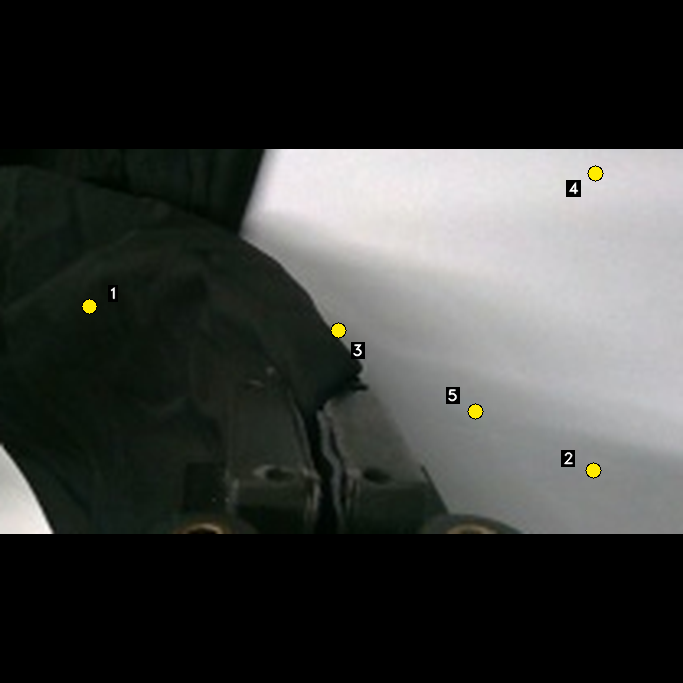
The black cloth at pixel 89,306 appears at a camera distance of 161 mm.
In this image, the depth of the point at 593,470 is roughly 109 mm.
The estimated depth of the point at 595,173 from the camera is 128 mm.
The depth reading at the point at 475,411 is 122 mm.
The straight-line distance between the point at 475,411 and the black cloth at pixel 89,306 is 92 mm.
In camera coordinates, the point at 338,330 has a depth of 142 mm.
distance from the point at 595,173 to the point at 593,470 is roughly 51 mm
